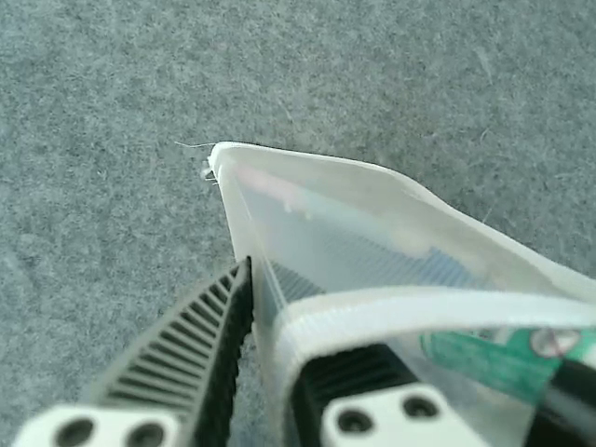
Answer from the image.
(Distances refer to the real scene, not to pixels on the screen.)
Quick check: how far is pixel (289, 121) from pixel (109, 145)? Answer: 106 mm
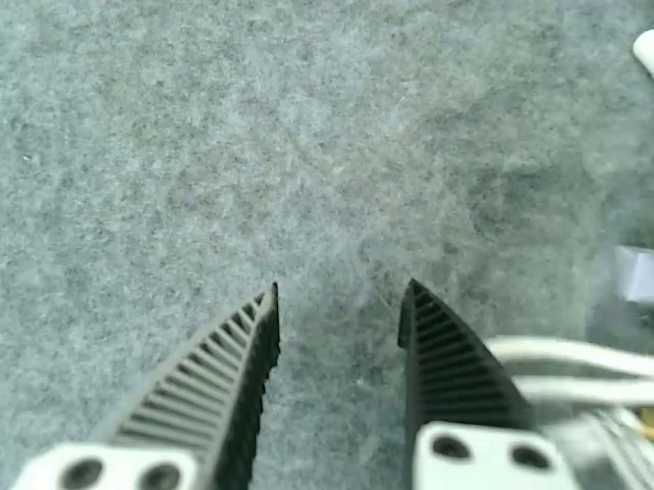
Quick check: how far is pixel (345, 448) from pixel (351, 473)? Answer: 7 mm
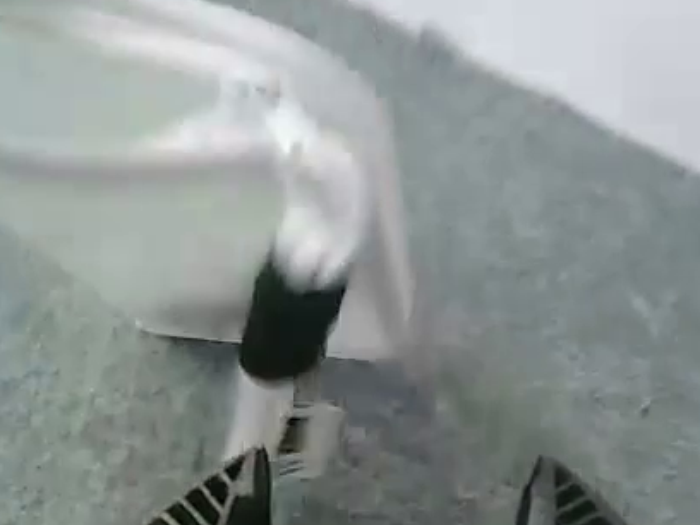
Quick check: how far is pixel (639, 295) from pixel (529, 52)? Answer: 196 mm
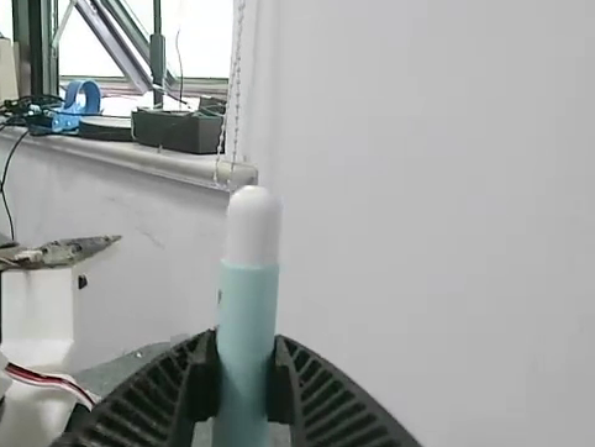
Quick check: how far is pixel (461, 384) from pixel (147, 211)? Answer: 551 mm
